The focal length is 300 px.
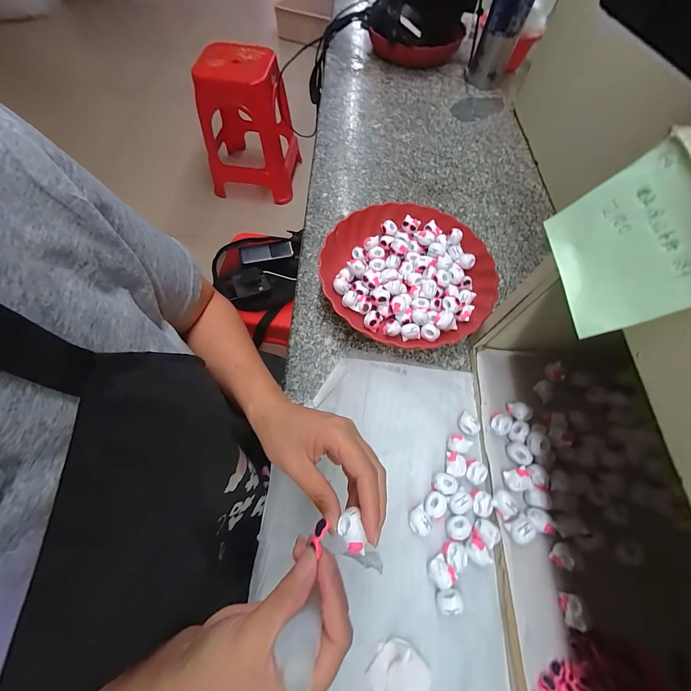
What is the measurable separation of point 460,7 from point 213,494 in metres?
1.139

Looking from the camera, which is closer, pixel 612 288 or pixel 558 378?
pixel 612 288

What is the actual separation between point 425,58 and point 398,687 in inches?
44.32

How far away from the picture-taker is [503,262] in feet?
1.598

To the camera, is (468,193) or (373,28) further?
(373,28)

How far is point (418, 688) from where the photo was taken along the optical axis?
261mm

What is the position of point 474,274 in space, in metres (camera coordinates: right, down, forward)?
(0.191, -0.105, 0.441)

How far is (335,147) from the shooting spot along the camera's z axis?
1.980 feet

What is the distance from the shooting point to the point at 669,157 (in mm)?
166

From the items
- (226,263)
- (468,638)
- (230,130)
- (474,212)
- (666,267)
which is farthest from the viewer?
(230,130)

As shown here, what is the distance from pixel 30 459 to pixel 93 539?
2.17 inches

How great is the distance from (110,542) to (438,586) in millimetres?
287

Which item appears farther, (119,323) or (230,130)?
(230,130)

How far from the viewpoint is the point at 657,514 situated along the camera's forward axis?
32.0 centimetres

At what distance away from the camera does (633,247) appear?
0.574ft

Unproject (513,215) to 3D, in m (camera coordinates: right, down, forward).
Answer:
(0.305, -0.236, 0.540)

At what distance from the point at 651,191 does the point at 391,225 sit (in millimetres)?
334

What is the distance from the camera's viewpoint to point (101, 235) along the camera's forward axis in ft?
0.591

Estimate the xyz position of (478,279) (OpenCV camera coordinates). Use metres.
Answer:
(0.194, -0.097, 0.434)

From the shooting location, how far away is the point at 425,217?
1.528ft

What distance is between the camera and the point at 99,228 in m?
0.177

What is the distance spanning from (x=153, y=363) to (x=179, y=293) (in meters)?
0.100

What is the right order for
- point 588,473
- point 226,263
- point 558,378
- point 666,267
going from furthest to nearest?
point 226,263 → point 558,378 → point 588,473 → point 666,267
